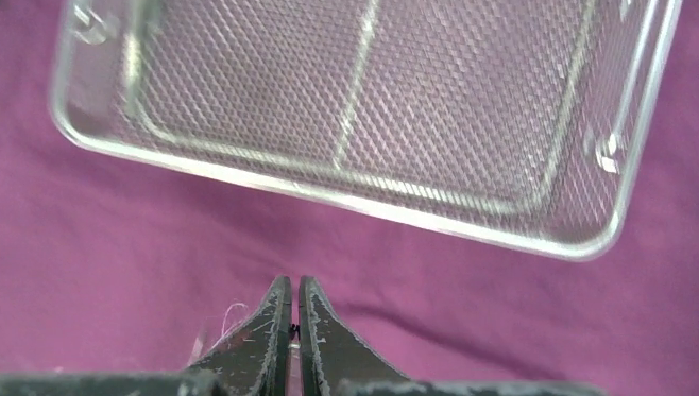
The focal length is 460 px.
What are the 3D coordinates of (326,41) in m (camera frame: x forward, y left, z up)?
(0.340, 0.017, 0.113)

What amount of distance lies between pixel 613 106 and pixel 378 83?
0.490 feet

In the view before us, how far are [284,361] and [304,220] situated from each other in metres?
0.26

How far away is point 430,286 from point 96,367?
26.5 centimetres

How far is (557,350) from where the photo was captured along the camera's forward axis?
347mm

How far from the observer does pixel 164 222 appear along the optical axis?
0.33 m

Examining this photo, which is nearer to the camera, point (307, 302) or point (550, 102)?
point (307, 302)

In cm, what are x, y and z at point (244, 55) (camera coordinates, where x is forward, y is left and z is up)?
(33.8, 7.8, 10.5)

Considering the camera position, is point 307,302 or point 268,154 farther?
point 268,154

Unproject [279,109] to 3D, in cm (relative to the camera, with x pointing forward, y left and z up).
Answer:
(33.8, 5.2, 6.5)

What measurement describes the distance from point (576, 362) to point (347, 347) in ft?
1.06

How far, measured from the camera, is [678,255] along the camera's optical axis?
0.35 metres

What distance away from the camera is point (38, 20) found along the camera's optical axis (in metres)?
0.33

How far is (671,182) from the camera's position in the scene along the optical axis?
352mm

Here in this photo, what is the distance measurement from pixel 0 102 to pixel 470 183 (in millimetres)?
360

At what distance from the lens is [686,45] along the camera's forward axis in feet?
1.16

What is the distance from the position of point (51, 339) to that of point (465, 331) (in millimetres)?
318

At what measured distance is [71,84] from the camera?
272 mm

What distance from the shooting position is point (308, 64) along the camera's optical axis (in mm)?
339

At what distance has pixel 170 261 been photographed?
33.5cm
